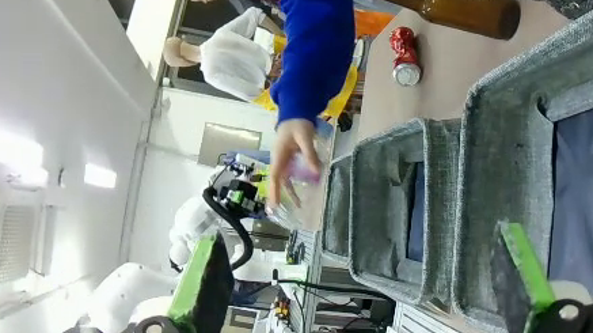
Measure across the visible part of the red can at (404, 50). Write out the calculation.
Actual size ~ 11.8 cm
Opposite edges: (403, 27), (408, 86)
Apparent size = sqrt((408 - 403)**2 + (86 - 27)**2) = 59 px
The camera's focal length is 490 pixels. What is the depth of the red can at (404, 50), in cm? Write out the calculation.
Distance from the camera = focal length * actual size / apparent size = 490 * 11.8 / 59 = 98.0 cm
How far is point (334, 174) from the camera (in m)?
1.15
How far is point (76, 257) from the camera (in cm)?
364.6
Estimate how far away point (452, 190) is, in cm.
53.7
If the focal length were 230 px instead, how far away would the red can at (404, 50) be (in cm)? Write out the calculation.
Distance from the camera = focal length * actual size / apparent size = 230 * 11.8 / 59 = 46.0 cm
